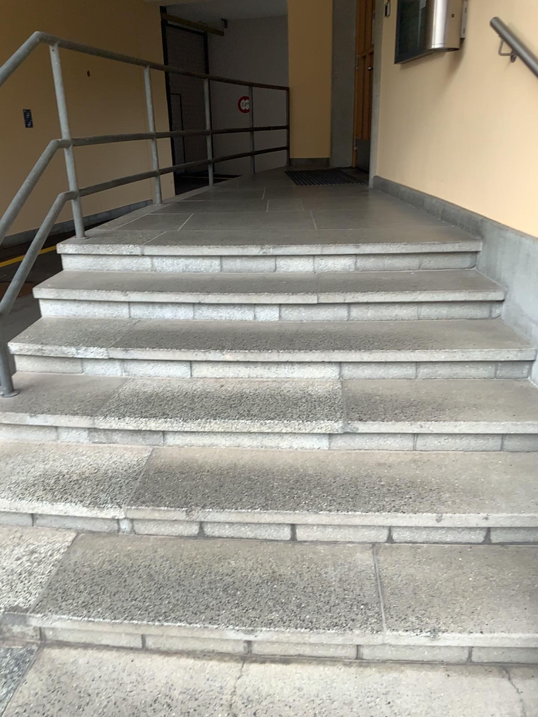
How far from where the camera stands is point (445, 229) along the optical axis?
3.11 meters

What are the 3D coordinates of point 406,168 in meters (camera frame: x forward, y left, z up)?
(4.05, -0.94, 1.24)

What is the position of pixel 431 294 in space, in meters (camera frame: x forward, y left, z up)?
(2.65, -0.73, 0.25)

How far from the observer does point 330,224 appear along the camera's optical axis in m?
3.24

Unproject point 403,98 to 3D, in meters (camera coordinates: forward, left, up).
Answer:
(4.05, -0.92, 1.72)

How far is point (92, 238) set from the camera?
3172 millimetres

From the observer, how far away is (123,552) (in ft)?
6.15

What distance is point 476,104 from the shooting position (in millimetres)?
2852

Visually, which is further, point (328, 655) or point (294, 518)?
point (294, 518)

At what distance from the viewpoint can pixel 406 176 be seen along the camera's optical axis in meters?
4.04

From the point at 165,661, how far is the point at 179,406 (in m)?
0.86

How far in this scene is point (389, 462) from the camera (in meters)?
2.06

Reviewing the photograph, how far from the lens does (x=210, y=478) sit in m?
2.00

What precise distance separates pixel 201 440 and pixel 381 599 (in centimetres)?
83

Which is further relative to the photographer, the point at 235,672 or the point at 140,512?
the point at 140,512

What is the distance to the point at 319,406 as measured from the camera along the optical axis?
2.19 metres

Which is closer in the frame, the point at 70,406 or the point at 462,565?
the point at 462,565

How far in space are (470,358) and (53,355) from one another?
1.72 m

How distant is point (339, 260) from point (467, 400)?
975mm

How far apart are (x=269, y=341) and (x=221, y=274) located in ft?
1.85

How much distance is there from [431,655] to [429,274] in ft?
5.49

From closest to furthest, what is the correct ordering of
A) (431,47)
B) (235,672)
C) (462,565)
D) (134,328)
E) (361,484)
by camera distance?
1. (235,672)
2. (462,565)
3. (361,484)
4. (134,328)
5. (431,47)

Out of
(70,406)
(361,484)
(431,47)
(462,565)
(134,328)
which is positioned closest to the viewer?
(462,565)
